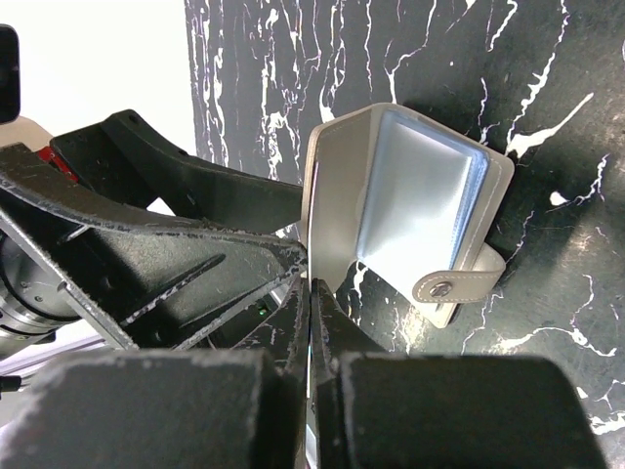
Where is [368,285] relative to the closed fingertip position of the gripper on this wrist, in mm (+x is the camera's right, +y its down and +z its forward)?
(39, 14, 125)

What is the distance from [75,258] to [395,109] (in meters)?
0.157

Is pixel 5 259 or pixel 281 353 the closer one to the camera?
pixel 281 353

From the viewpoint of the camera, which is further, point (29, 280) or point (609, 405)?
point (29, 280)

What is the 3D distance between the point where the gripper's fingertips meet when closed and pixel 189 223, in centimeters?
5.4

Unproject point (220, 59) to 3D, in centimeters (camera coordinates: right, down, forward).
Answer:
(-10.1, -18.9, 40.0)

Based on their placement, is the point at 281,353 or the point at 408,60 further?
the point at 408,60

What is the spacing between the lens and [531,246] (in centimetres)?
16.3

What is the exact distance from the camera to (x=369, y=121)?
18.4 centimetres

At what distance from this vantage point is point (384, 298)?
0.859 feet

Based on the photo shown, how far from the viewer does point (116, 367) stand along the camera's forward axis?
0.034 metres

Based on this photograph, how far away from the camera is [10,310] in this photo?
0.596 feet

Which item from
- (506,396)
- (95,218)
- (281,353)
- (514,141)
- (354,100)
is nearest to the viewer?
(506,396)

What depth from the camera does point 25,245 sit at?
134 mm

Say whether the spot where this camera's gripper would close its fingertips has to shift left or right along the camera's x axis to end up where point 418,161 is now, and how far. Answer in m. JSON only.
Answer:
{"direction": "right", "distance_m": 0.050}

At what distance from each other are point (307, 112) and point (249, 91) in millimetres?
103

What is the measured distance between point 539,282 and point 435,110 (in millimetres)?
93

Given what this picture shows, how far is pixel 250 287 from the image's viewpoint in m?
0.158

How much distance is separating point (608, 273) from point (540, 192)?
0.038m

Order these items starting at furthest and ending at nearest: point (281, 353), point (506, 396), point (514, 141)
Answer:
point (514, 141)
point (281, 353)
point (506, 396)

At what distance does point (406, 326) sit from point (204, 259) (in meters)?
0.149

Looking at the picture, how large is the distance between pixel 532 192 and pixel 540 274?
0.035 metres

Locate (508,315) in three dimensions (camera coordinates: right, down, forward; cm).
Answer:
(9.1, 3.6, 18.1)

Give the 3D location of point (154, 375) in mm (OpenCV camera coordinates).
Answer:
(-14, 12, 33)

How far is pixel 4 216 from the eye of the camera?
0.129 metres

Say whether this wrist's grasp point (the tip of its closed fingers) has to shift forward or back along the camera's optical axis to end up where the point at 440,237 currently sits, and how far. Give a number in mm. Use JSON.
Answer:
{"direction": "forward", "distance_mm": 32}

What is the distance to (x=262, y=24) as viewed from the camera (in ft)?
1.013
